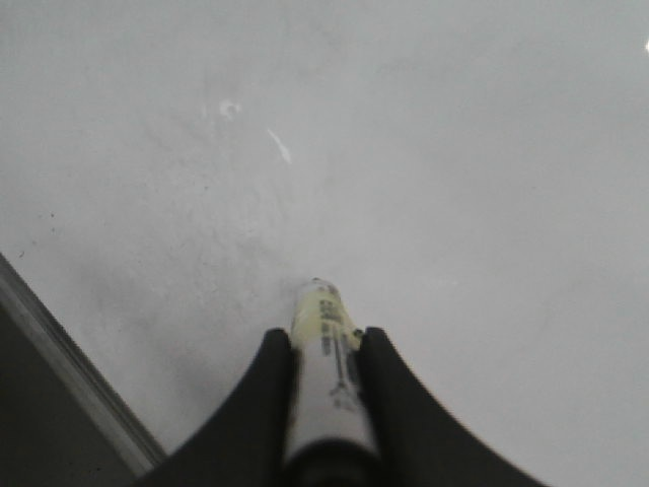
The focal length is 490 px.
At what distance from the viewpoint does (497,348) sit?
0.184 meters

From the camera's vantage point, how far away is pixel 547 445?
17.7 centimetres

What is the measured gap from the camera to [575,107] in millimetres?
174

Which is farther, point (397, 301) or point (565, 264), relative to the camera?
point (397, 301)

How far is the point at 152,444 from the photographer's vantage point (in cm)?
24.3

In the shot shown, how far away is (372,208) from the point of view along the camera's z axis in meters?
0.203

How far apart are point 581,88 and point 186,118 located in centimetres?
16.9

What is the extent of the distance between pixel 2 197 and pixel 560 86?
0.962ft

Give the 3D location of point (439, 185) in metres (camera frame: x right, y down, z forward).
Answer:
(0.043, -0.018, 0.192)

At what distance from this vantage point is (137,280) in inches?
9.77

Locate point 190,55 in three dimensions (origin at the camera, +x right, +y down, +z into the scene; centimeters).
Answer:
(-6.6, -8.5, 23.9)

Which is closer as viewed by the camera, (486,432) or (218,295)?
(486,432)

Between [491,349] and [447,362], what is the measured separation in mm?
17

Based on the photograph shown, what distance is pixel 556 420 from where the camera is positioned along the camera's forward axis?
176 mm

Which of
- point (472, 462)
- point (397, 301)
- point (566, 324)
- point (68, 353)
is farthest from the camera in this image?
point (68, 353)

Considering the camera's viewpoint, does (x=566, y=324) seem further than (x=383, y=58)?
No

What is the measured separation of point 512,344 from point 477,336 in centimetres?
1.2

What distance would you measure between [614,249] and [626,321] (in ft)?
0.080

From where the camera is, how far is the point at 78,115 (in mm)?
267

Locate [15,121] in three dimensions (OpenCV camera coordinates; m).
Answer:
(-0.179, -0.064, 0.286)

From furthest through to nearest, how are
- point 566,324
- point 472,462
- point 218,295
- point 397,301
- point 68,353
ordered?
point 68,353, point 218,295, point 397,301, point 566,324, point 472,462

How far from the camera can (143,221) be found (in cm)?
24.7

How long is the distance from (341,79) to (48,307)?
200 millimetres
